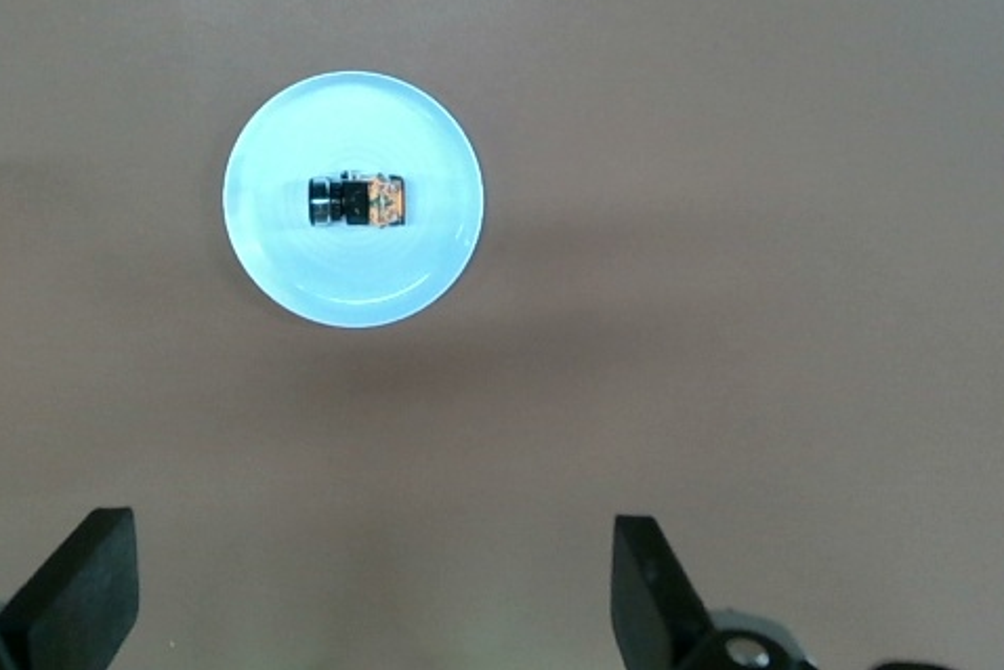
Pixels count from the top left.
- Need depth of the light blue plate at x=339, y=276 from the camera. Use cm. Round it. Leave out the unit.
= 60
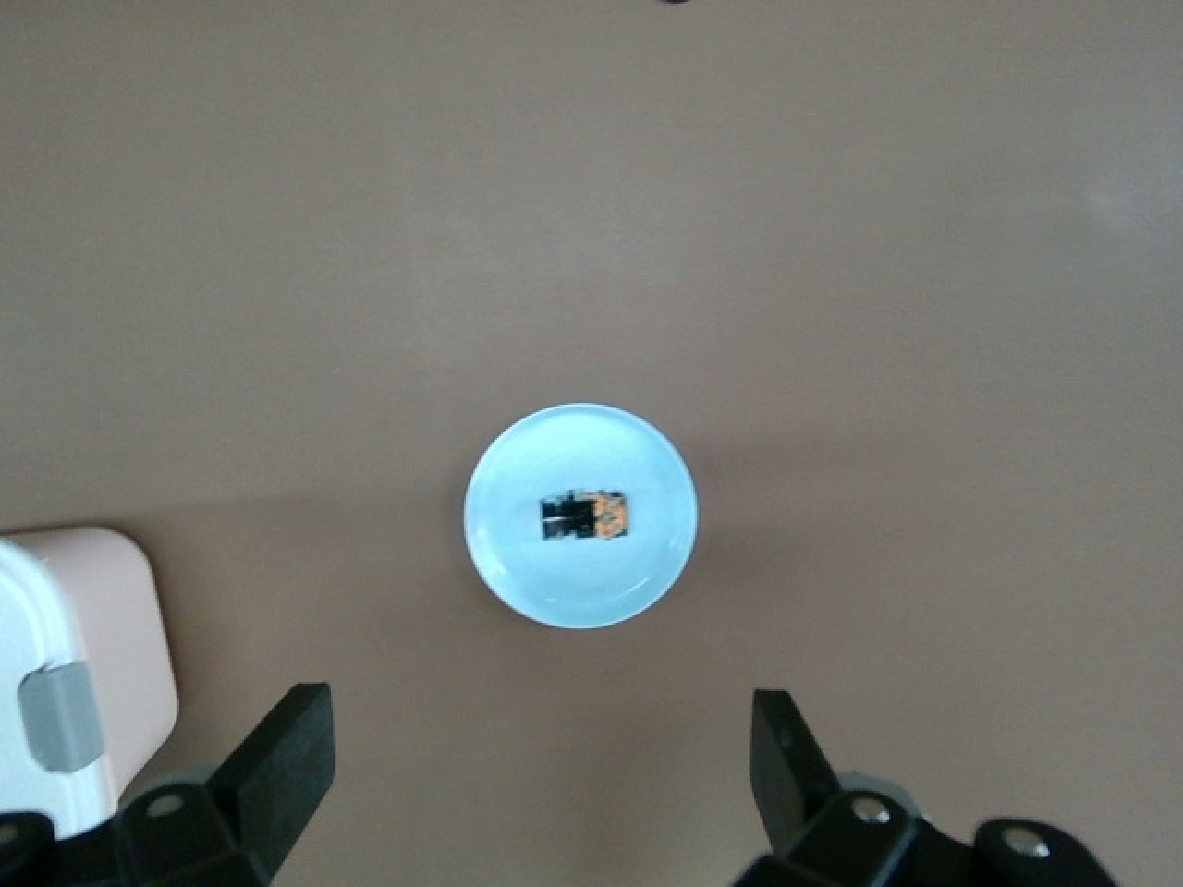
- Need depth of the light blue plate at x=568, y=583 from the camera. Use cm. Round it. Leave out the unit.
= 59
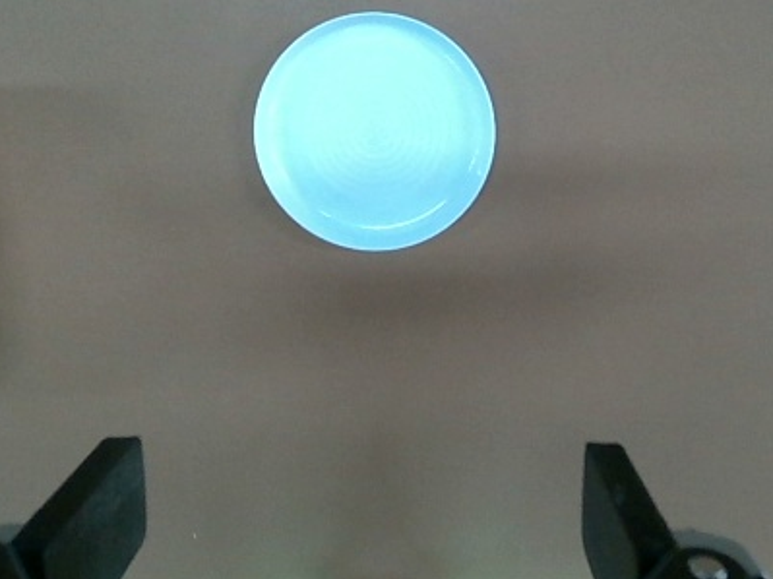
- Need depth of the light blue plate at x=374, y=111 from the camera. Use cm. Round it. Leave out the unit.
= 58
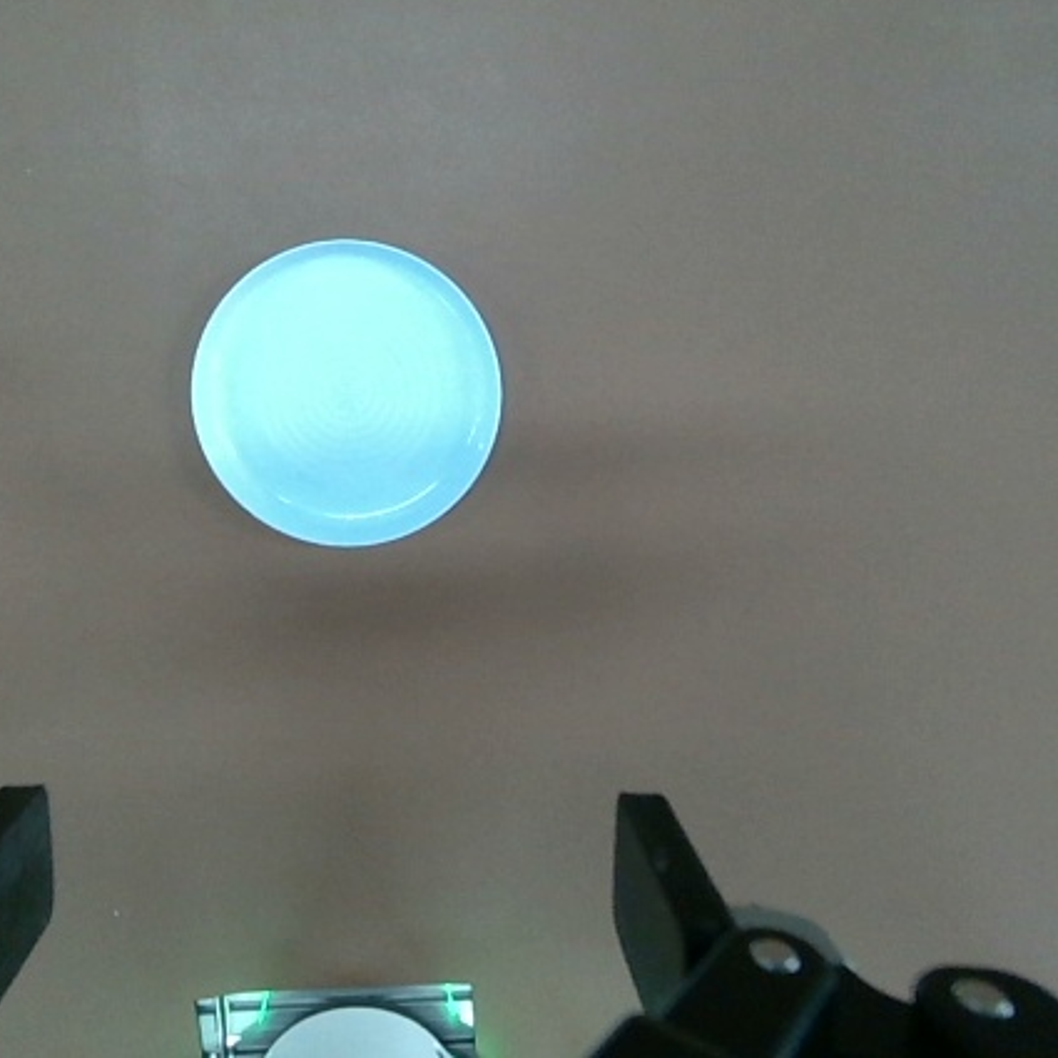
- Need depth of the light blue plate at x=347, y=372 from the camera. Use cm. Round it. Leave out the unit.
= 58
